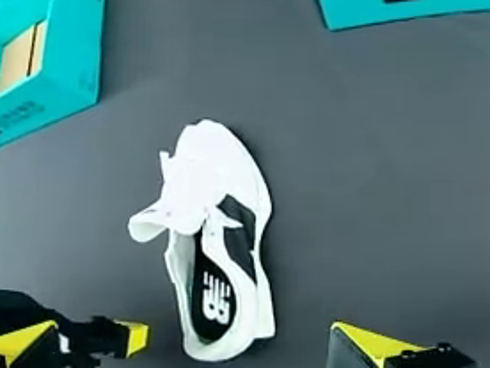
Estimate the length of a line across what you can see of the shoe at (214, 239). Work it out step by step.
Real size ≈ 13.9 cm
Edge pixels: (166, 262), (271, 213)
Size in pixels = √((271 - 166)² + (262 - 213)²) = 116 px
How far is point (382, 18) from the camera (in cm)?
41.2
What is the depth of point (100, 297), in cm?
56.0
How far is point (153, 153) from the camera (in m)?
0.55
